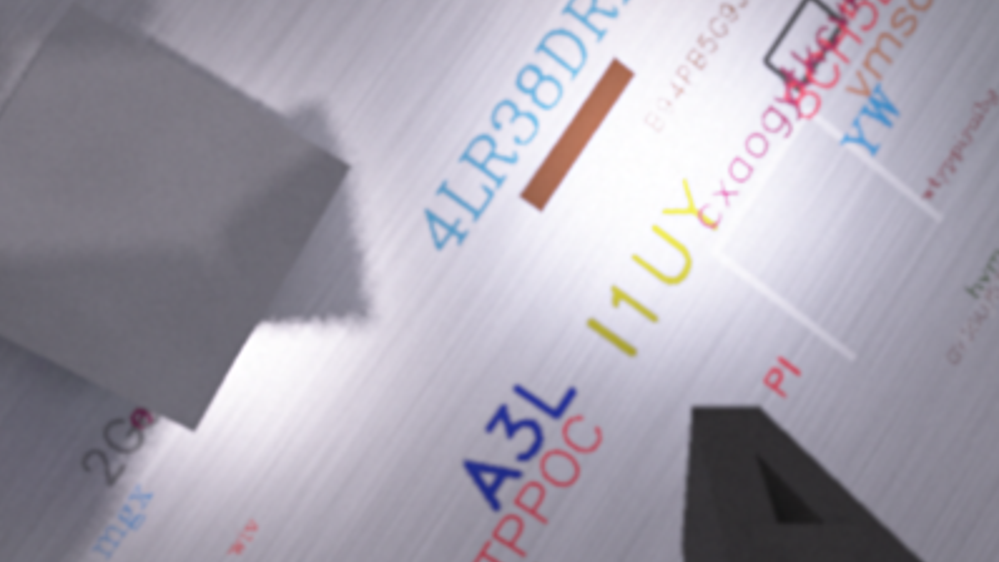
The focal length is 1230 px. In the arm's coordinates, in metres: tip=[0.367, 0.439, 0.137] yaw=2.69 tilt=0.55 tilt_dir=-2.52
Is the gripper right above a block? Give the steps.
Block: pixel (126, 219)
Spot straight below the gripper: (202, 285)
Gap right in the image ≈ -0.014 m
Gap up in the image ≈ 0.012 m
Image right, in the arm's axes = (cos(yaw), sin(yaw)) = (cos(2.69), sin(2.69)) = (-0.900, 0.436)
Image up, in the arm's axes = (-sin(yaw), cos(yaw)) = (-0.436, -0.900)
Move = gap right * image right + gap up * image up = -0.014 * (-0.900, 0.436) + 0.012 * (-0.436, -0.900) = (0.007, -0.017) m
Goal = tip + move = (0.367, 0.439) + (0.007, -0.017) = (0.374, 0.422) m
Length of the move = sqrt(0.007^2 + (-0.017)^2) = 0.018 m
Lined up (within 0.02 m)? 0.018 < 0.02, so yes
